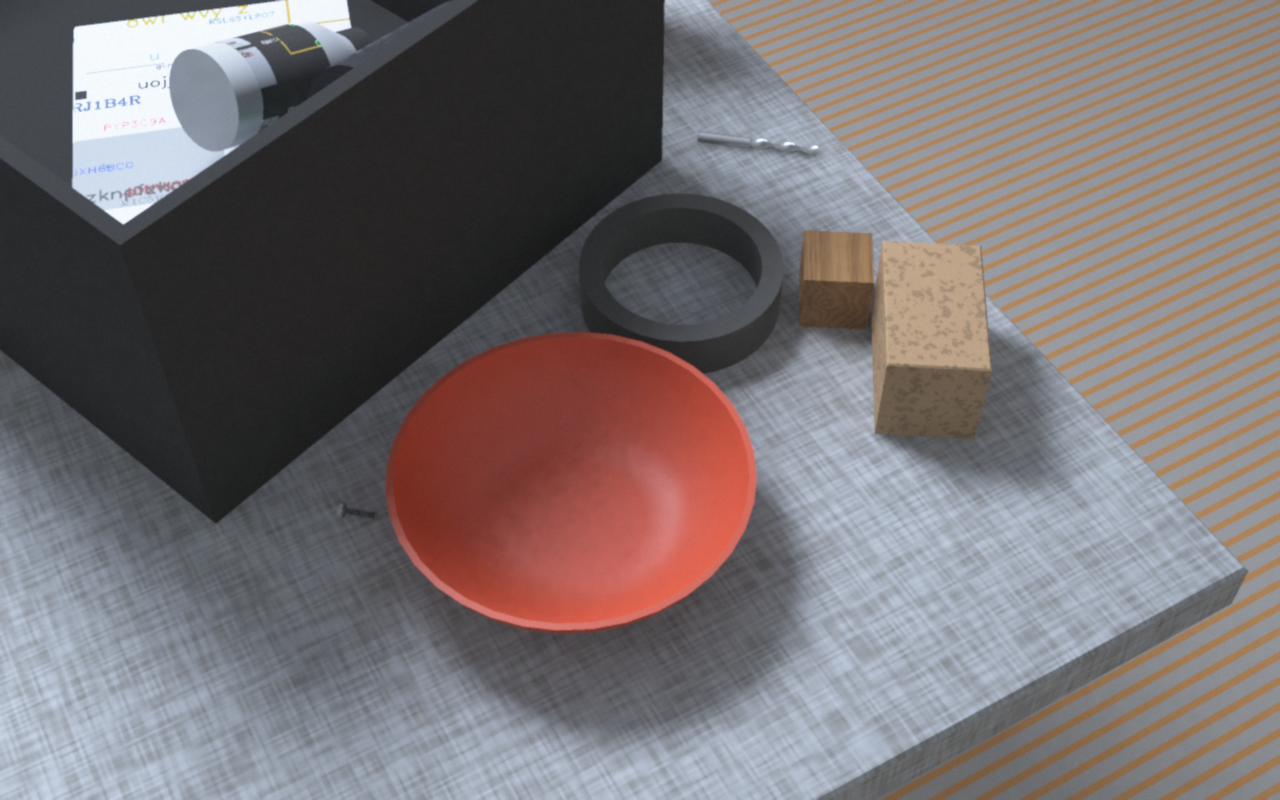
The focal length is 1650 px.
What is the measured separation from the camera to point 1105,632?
0.676 m

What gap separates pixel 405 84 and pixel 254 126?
0.146m

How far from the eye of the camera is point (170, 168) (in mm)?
813

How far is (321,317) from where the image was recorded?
0.692 metres

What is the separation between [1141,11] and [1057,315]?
1.686 feet

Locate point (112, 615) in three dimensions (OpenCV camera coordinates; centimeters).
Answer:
(-21.7, 8.9, 68.0)

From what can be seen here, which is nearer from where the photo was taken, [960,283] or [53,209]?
[53,209]

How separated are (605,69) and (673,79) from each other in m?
0.134

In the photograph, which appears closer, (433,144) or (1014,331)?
(433,144)

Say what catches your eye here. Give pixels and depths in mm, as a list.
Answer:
- box (929,340): 711 mm
- bottle (253,79): 765 mm

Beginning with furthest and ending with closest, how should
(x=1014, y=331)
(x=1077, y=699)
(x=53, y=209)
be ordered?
1. (x=1077, y=699)
2. (x=1014, y=331)
3. (x=53, y=209)

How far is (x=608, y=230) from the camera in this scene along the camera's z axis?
2.585 ft

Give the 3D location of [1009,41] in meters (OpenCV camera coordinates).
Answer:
(0.427, -0.415, 1.910)

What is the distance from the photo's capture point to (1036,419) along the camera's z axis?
746 mm

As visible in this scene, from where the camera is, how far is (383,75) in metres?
0.643

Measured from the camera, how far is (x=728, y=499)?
0.689m

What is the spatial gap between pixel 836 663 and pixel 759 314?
0.172 meters

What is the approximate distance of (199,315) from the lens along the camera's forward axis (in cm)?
63.0
